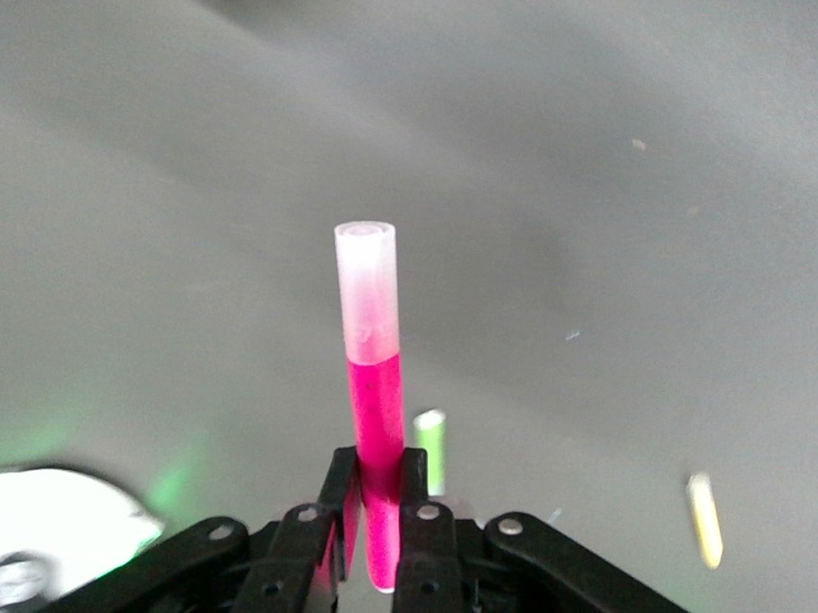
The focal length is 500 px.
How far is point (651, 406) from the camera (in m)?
0.373
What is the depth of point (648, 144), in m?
0.258
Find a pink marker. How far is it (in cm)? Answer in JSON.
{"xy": [364, 243], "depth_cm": 12.0}
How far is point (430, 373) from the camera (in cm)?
38.2
